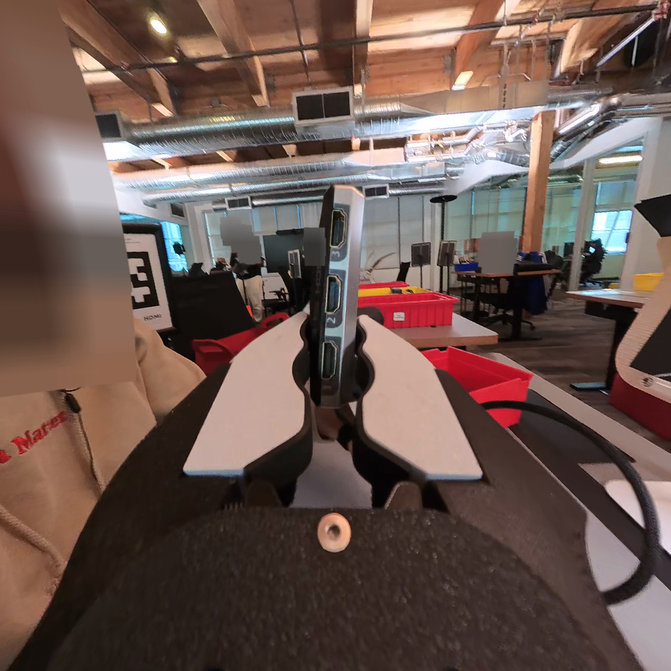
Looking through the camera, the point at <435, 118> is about 339 centimetres away.
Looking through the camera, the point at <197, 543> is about 5 centimetres away.
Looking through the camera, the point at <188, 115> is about 330 centimetres away.
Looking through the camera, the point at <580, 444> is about 47 centimetres away.
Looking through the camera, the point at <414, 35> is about 240 centimetres away.
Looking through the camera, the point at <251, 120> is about 328 centimetres away.
